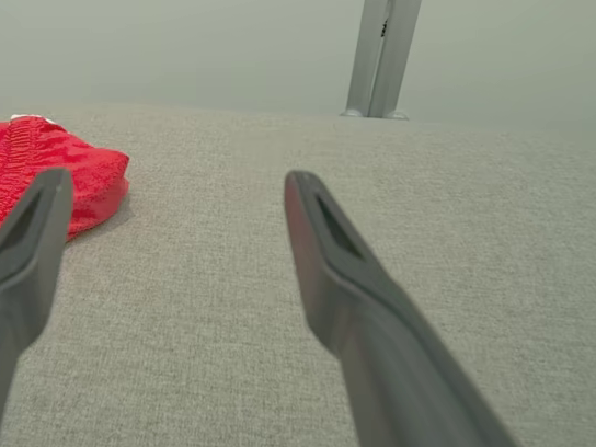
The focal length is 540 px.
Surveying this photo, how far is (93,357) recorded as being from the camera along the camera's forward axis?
244 mm

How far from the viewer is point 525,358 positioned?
11.21 inches

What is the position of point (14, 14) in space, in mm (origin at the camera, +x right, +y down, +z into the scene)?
(-406, -304, 686)

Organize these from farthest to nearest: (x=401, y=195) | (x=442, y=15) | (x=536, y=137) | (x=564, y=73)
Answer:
1. (x=564, y=73)
2. (x=442, y=15)
3. (x=536, y=137)
4. (x=401, y=195)

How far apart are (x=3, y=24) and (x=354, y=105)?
1.787 feet

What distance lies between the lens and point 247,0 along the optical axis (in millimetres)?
727

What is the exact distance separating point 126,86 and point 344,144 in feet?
1.524

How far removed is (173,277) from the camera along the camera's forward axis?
0.290m

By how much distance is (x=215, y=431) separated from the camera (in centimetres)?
22.9

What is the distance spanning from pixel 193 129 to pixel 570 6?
605 mm

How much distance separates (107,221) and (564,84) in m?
0.753

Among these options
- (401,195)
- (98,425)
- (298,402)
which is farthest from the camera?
(401,195)

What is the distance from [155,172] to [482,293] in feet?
0.700

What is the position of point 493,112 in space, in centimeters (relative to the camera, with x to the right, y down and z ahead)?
(28.3, -16.8, 86.8)

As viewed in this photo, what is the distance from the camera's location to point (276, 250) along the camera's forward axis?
32.0 centimetres

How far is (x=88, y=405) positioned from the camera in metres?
0.225

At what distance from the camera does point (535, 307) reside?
0.314 m

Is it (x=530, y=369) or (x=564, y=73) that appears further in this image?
(x=564, y=73)

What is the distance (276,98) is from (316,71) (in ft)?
0.226

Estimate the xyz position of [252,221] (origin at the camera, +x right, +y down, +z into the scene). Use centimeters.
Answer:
(-2.8, -0.1, 33.9)

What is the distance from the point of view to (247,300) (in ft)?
0.937

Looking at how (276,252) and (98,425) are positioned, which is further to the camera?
(276,252)

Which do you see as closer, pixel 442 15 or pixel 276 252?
pixel 276 252
